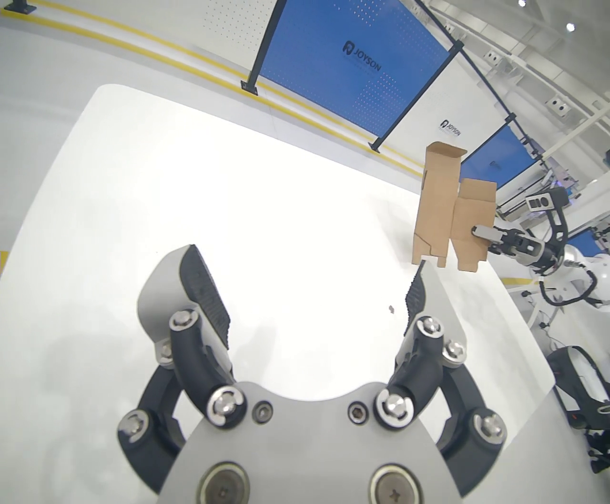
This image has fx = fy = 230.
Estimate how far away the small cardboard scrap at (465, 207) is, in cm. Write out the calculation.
True span ≈ 14.6 cm
Endpoints: (419, 201), (494, 212)
Apparent span = √((494 - 419)² + (212 - 201)²) = 76 px
Depth = focal length × true span / apparent span = 230 × 14.6 / 76 = 44.2 cm
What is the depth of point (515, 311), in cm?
60.6
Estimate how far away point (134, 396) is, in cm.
15.1
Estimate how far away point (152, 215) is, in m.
0.225
